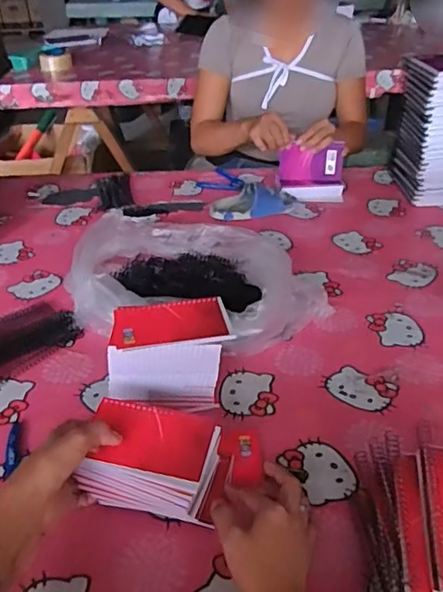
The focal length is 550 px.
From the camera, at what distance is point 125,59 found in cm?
247.8

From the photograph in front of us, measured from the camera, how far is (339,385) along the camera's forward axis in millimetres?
722

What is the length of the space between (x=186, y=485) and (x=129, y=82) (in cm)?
195.7

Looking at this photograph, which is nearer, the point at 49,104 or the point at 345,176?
the point at 345,176

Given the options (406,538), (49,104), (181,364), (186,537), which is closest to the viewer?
(406,538)

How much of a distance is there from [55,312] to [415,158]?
30.30 inches

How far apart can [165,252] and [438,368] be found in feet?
1.50

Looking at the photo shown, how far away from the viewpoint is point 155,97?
7.266 feet

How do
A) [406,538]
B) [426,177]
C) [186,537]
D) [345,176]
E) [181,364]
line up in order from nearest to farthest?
[406,538] → [186,537] → [181,364] → [426,177] → [345,176]

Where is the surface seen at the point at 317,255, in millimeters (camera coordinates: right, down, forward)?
(174, -72, 994)

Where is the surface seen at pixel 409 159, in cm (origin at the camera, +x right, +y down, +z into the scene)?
(39.2, -28.4, 115.0)

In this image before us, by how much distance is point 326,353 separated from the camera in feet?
2.53

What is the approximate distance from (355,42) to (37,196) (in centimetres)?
86.2

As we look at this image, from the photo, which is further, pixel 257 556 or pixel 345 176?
pixel 345 176

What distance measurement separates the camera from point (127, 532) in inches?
21.66

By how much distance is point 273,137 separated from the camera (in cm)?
116.7

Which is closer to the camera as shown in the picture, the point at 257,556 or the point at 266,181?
the point at 257,556

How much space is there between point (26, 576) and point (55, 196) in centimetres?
90.0

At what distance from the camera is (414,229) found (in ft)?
3.51

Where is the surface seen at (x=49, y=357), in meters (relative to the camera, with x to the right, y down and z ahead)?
(-0.246, 0.088, 0.776)

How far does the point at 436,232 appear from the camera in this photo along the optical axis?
105.9 cm

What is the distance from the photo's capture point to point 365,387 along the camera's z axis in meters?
0.72

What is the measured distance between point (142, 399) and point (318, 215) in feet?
2.03
